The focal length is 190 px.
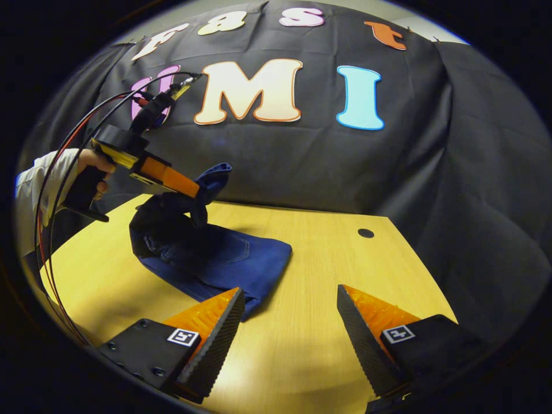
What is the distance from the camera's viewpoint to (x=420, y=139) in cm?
47.0

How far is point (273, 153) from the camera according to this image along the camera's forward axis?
59.5cm

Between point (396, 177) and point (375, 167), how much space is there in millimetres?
100

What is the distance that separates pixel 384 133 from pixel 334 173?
24.4 centimetres

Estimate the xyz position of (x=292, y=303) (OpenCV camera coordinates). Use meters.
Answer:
(0.027, 0.198, 0.289)

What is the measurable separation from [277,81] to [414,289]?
2.536 ft

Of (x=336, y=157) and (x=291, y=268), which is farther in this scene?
(x=336, y=157)

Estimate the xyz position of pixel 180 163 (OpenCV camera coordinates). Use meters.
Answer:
(-0.400, -0.207, 0.671)

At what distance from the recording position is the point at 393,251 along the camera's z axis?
1.373 ft

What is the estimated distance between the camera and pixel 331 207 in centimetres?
66.0

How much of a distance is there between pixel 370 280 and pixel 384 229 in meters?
0.281

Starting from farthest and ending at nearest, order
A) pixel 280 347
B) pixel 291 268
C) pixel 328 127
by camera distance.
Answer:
pixel 328 127
pixel 291 268
pixel 280 347

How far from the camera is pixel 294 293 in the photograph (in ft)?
1.026

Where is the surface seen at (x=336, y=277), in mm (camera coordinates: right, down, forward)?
(126, 171, 350)

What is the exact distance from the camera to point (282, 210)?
2.219 feet

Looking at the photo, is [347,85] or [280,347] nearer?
[280,347]

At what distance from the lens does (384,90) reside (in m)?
0.425

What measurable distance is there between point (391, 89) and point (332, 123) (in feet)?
0.937

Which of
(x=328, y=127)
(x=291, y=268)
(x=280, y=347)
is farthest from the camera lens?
(x=328, y=127)

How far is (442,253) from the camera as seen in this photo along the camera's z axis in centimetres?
50.7

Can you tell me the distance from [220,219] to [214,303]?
51.5cm

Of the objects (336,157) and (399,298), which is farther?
(336,157)

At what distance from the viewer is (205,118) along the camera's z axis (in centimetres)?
56.6
